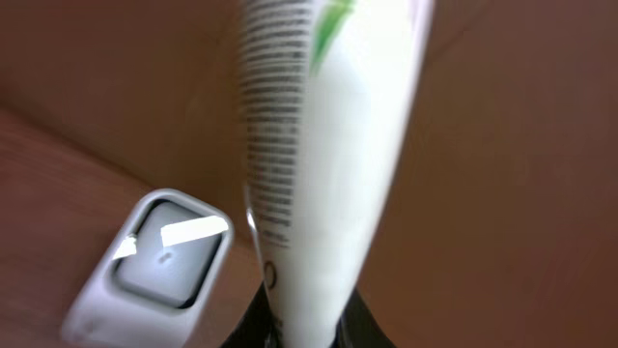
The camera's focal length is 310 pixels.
Can you tell me whether the spot at pixel (x=546, y=281) or the spot at pixel (x=177, y=42) is closer to the camera?
Answer:
It looks like the spot at pixel (x=177, y=42) is nearer.
Along the viewing direction, how far away is the spot at pixel (x=609, y=189) (inches)? A rough figure will do.
Answer:
Somewhere near 11 inches.
Which is closer to the camera if you compare the spot at pixel (x=440, y=301) and the spot at pixel (x=166, y=273)?
Answer:
I'd say the spot at pixel (x=166, y=273).
The spot at pixel (x=319, y=318) or the spot at pixel (x=62, y=275), farther from camera?
Answer:
The spot at pixel (x=62, y=275) is further away.
Distance, the spot at pixel (x=319, y=318) to the spot at pixel (x=609, y=189) (inches)? A rough figure will do.
Answer:
14 inches or so.
